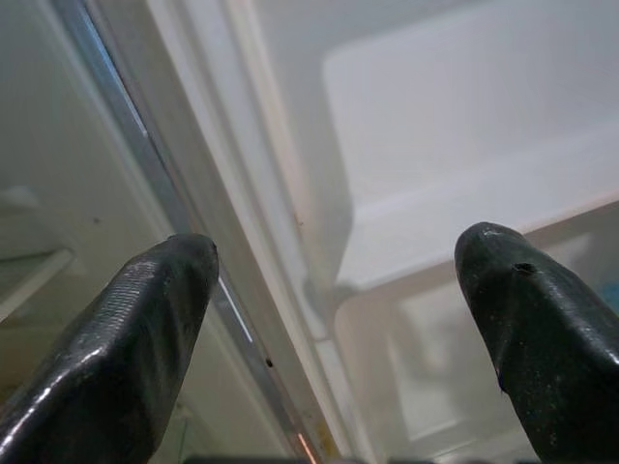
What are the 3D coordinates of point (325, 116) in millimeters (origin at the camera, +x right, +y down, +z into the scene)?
(8, -70, 236)

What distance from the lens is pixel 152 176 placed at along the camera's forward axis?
0.771 feet

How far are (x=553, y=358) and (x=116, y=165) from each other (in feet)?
0.790

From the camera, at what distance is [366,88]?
23.2 centimetres

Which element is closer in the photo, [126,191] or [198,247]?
[198,247]

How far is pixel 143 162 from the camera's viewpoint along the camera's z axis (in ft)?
0.755

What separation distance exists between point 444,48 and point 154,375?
23.0 cm

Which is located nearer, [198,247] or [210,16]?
[198,247]

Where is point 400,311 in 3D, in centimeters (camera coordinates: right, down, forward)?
(7.5, 6.6, 32.8)

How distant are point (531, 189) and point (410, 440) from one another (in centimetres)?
30.8

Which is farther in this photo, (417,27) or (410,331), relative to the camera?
(410,331)

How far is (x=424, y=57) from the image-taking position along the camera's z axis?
226mm

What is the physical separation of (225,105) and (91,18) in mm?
98

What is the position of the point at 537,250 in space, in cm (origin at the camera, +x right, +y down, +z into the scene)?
(4.6, 0.4, 7.9)

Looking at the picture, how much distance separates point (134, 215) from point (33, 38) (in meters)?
0.108

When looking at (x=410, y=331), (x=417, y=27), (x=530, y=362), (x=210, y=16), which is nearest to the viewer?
(x=530, y=362)

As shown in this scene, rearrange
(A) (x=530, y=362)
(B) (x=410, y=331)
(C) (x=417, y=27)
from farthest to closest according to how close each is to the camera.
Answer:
(B) (x=410, y=331) > (C) (x=417, y=27) > (A) (x=530, y=362)

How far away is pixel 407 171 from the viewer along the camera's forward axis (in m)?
0.257

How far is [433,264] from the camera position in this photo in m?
0.226

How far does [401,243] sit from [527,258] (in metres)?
0.164

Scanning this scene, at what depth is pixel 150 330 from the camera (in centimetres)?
6.5

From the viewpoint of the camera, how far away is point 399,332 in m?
0.340

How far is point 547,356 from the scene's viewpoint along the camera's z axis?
6.6 centimetres
